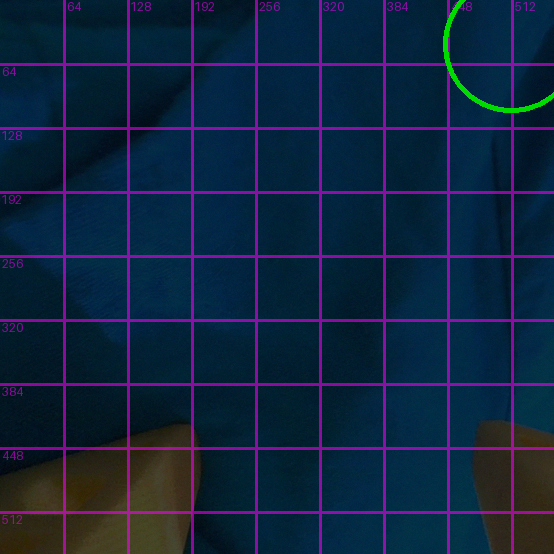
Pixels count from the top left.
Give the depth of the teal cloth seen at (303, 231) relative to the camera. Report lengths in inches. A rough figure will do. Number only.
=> 4
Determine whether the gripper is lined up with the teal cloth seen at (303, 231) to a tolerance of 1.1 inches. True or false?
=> false
